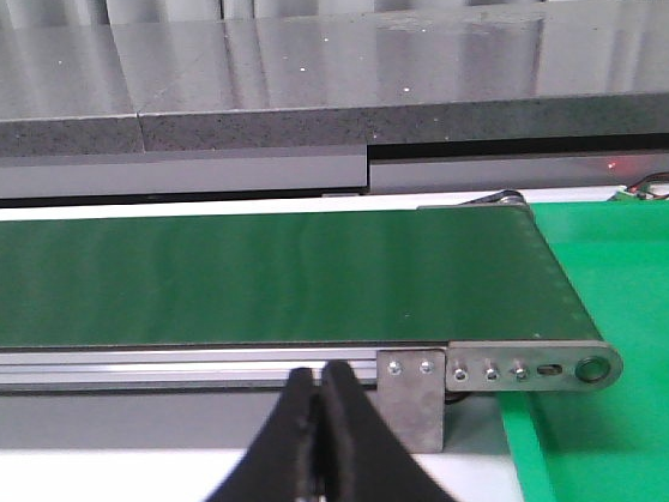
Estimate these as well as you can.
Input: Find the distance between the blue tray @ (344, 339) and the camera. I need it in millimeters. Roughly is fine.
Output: blue tray not found
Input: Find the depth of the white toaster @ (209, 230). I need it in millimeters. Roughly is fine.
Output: not in frame
